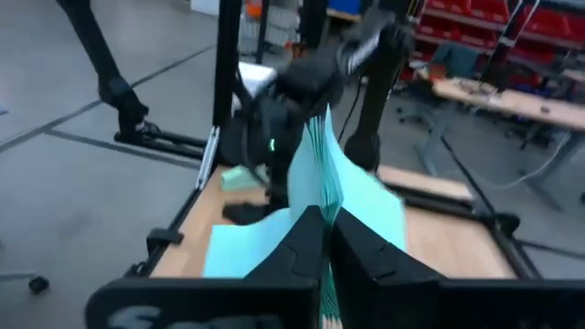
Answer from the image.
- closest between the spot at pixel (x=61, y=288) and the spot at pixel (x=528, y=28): spot at pixel (x=61, y=288)
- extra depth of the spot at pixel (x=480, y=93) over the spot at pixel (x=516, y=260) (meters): 1.78
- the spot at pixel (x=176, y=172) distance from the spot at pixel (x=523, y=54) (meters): 4.77
